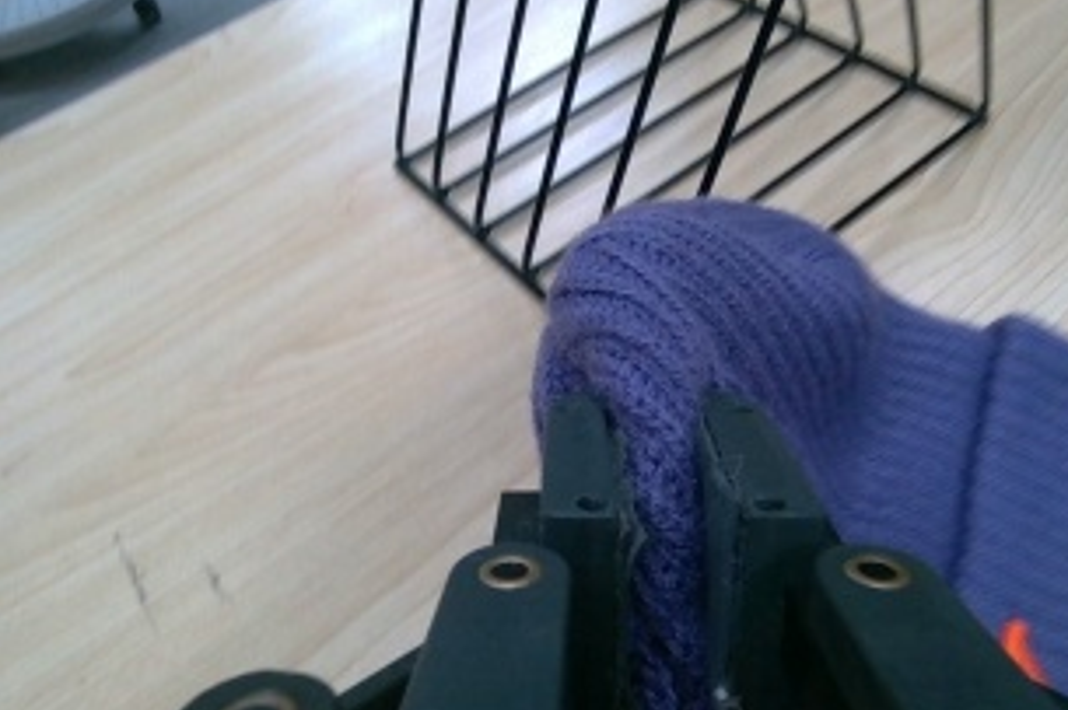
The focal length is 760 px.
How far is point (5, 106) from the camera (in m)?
1.451
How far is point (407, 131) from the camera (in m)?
0.347
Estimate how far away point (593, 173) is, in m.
0.318
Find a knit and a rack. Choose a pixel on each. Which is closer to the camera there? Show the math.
Knit: at (999, 456), depth ≈ 21.0 cm
Rack: at (593, 103), depth ≈ 34.2 cm
Compare the depths: 21.0 < 34.2
Closer: knit
